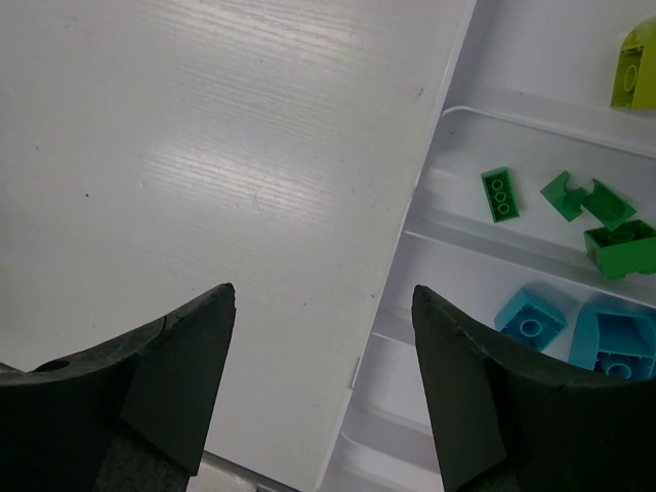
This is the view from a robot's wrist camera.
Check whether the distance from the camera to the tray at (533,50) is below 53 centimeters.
yep
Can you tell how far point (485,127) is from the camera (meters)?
roughly 0.251 meters
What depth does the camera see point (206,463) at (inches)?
roughly 17.1 inches
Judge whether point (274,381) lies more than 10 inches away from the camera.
yep
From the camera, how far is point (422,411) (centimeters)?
roughly 33.5 centimeters
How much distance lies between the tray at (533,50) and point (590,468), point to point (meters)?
roughly 0.244 meters
